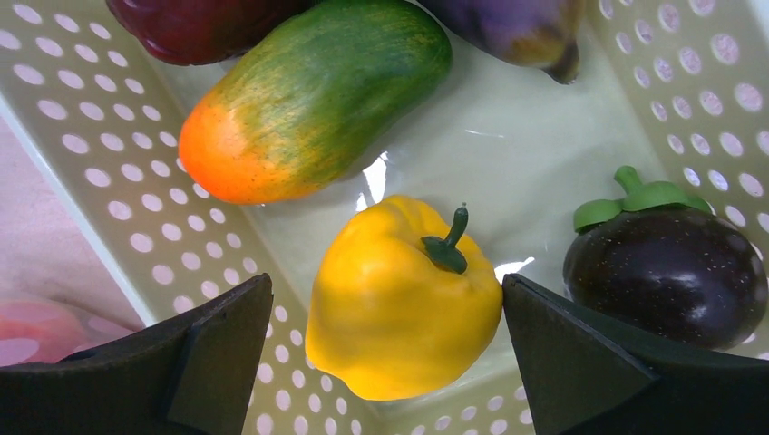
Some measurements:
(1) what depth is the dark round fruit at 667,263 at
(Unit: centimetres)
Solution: 12.7 cm
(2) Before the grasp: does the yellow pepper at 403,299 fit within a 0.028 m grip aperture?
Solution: no
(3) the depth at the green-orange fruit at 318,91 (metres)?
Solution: 0.142 m
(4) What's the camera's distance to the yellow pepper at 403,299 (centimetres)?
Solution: 13.0 cm
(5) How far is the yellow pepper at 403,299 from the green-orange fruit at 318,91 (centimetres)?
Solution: 8.0 cm
